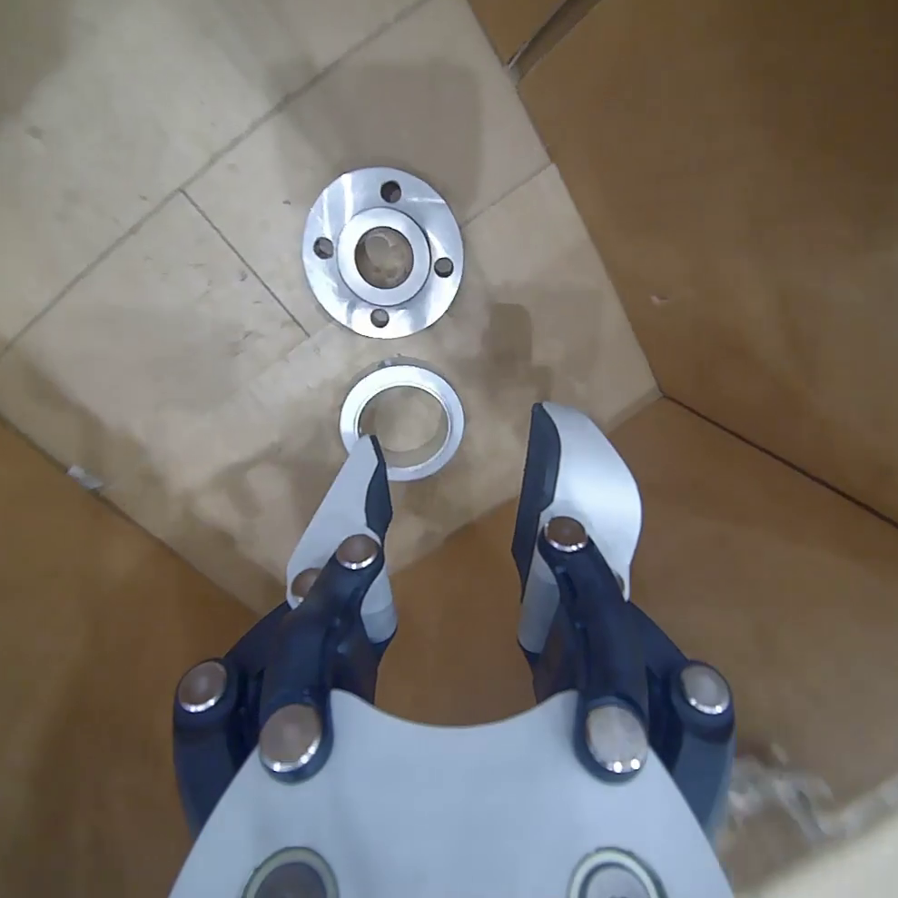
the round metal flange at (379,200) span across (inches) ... 2.2
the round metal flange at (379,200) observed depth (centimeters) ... 14.9
